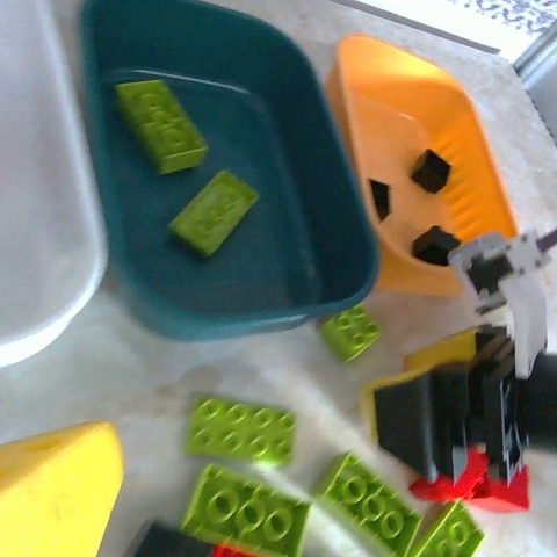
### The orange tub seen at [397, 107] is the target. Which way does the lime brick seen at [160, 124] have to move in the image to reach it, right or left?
Right

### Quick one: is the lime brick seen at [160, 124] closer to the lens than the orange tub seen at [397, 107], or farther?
Closer

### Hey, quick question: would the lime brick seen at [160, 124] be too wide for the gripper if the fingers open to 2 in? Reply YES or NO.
NO

